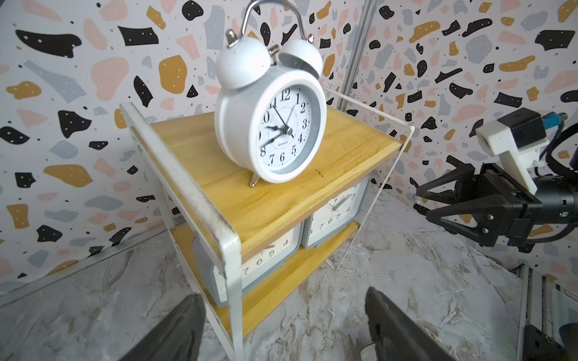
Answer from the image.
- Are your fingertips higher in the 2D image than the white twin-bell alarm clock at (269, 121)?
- No.
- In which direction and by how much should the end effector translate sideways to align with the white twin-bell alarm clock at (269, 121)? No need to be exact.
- Left by 1 centimetre.
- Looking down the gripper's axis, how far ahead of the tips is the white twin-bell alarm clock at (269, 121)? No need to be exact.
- 9 centimetres.
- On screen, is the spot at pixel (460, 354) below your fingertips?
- Yes.
